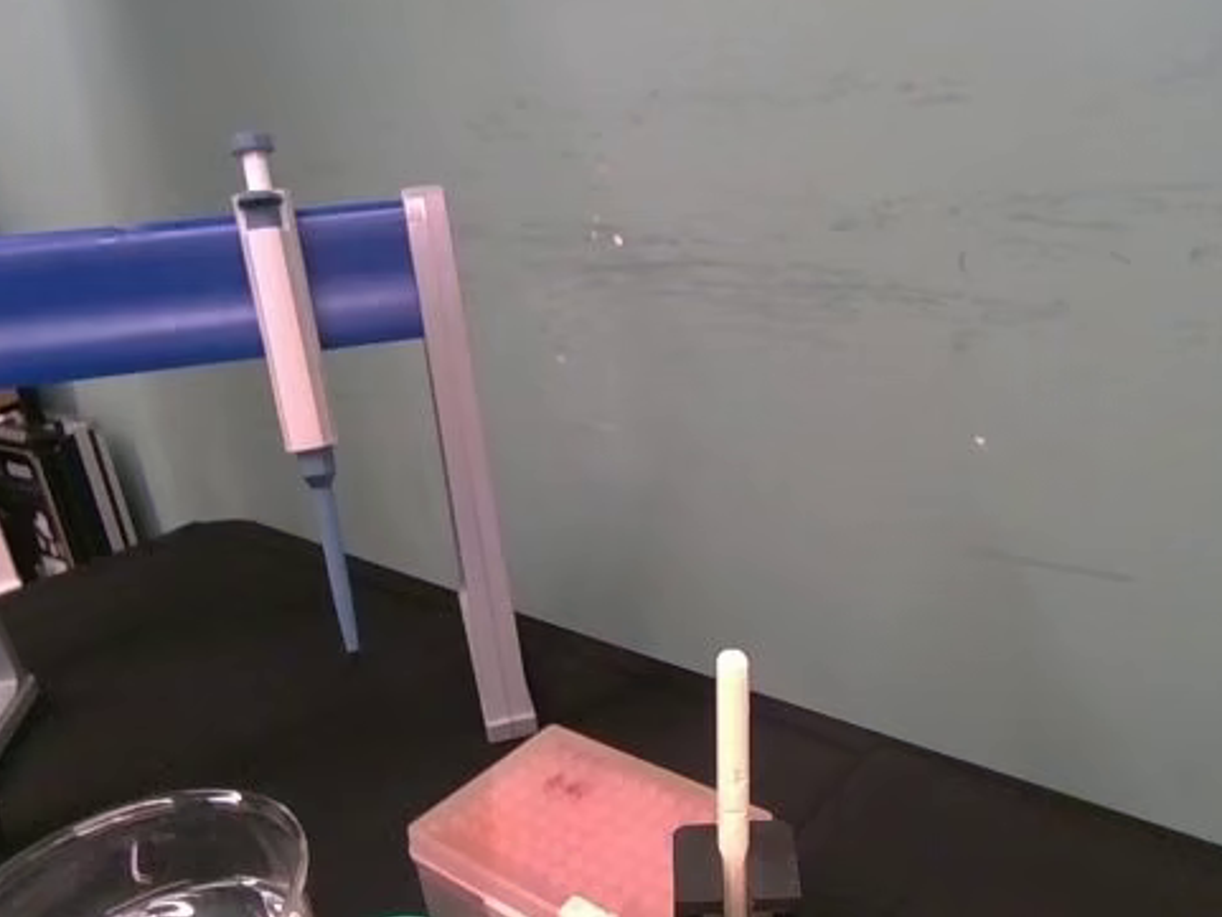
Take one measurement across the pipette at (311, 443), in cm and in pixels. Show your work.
Actual span ~ 24.6 cm
Endpoints: (247, 132), (355, 652)
Apparent span = sqrt((355 - 247)**2 + (652 - 132)**2) = 531 px
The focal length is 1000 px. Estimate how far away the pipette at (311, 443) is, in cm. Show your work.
Depth = focal length * actual span / apparent span = 1000 * 24.6 / 531 = 46.3 cm
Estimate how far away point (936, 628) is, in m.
0.796
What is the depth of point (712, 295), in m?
0.815
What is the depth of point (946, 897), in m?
0.401
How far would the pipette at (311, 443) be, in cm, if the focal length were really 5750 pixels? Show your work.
Depth = focal length * actual span / apparent span = 5750 * 24.6 / 531 = 266.4 cm
